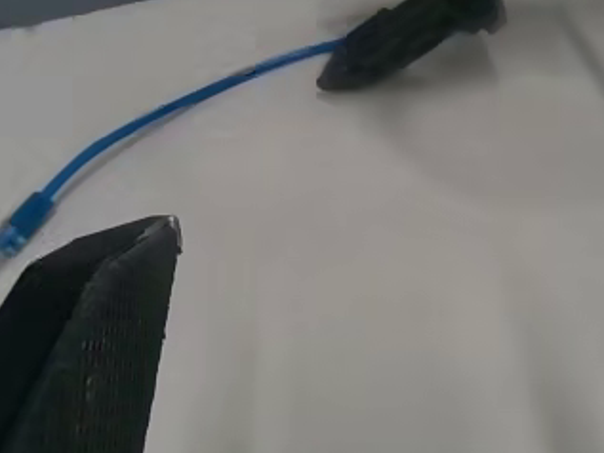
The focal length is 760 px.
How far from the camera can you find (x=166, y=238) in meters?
0.100

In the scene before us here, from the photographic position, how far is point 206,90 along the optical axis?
393mm

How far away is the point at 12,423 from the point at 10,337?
10 millimetres

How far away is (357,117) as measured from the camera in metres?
0.342

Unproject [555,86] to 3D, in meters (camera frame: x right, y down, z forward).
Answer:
(0.114, -0.063, 0.325)

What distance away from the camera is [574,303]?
23.2cm

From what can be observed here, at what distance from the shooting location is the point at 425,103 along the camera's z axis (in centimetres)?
34.0

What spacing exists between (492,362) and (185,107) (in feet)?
0.746

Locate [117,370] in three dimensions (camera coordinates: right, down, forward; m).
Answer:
(-0.019, 0.015, 0.082)

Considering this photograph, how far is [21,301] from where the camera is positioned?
7.5 cm

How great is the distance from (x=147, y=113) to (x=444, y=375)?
0.773 feet

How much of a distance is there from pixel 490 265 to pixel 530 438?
67 millimetres

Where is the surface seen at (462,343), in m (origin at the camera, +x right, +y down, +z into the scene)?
(0.050, 0.036, 0.233)

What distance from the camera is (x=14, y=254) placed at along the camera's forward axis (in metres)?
0.334

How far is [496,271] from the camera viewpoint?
0.825 ft

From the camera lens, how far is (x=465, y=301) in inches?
9.66
